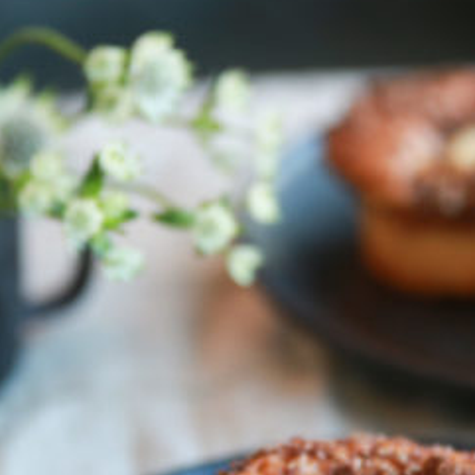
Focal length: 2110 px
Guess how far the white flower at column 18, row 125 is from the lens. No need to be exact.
about 24 in
